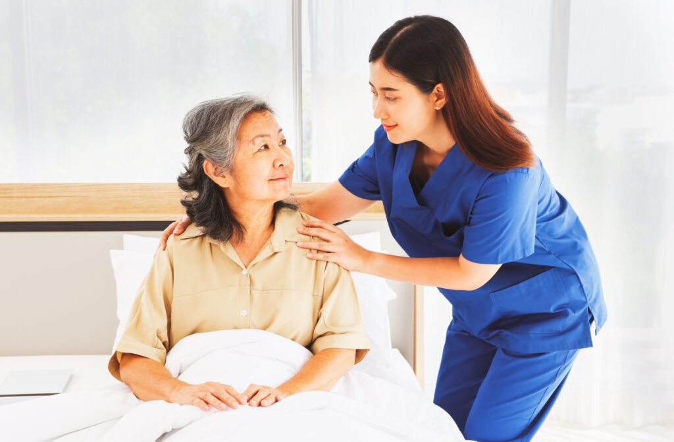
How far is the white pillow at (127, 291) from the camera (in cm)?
208.2
